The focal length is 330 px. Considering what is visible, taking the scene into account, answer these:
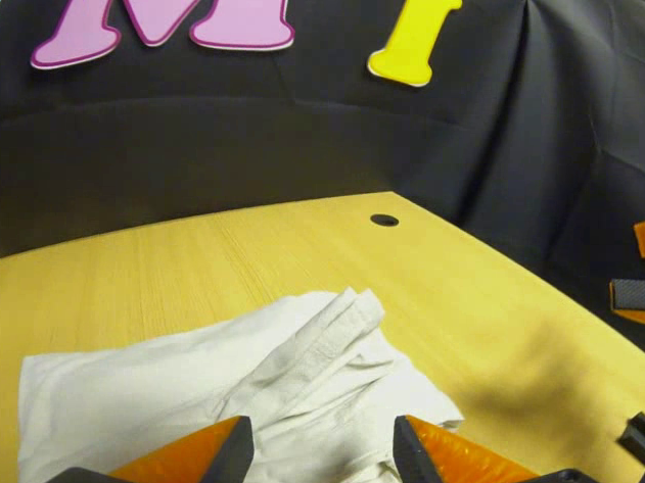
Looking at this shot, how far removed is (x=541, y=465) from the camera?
131 millimetres

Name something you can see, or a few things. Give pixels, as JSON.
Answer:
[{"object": "wooden table", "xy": [512, 310]}]

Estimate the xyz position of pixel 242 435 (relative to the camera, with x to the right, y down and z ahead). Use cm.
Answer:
(-3.3, 8.7, 10.6)

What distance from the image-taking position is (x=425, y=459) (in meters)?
0.081

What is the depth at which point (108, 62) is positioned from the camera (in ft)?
0.564

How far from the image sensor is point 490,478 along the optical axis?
0.208ft

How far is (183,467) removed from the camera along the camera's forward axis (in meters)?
0.073

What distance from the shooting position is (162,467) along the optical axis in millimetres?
71

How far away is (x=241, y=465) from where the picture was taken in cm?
9.7

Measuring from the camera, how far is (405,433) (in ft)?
0.334
